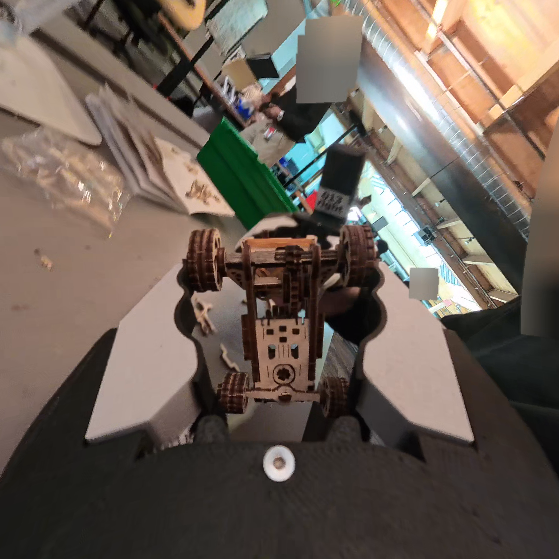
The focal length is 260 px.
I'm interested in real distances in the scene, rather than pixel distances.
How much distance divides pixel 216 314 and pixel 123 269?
10.1cm

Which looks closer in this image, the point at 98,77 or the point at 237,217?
the point at 98,77

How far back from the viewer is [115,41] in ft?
8.783

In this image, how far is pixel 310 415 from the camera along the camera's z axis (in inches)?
12.34

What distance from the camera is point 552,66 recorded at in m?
2.273

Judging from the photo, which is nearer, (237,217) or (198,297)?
(198,297)

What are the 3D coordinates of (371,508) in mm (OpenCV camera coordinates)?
(16, 39, 43)

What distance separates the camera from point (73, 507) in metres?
0.046

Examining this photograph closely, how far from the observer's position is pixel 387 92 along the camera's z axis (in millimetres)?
3905

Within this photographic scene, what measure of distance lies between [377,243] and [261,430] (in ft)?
13.236

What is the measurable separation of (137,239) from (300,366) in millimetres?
205

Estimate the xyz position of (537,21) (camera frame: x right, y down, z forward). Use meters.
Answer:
(2.483, -2.479, 2.520)

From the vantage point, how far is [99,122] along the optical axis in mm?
325

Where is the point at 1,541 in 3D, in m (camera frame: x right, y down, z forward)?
(-0.047, 0.044, 0.042)

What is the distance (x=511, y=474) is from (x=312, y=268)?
0.095 metres

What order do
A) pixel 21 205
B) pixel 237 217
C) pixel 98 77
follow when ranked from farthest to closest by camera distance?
1. pixel 237 217
2. pixel 98 77
3. pixel 21 205

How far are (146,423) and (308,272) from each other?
0.322 feet

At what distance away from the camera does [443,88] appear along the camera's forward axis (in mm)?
3312

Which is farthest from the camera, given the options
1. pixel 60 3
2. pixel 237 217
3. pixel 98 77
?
pixel 237 217

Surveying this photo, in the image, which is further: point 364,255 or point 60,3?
point 60,3

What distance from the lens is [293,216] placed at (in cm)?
29.4

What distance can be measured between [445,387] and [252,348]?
92mm

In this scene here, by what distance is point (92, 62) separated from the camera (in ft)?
1.415
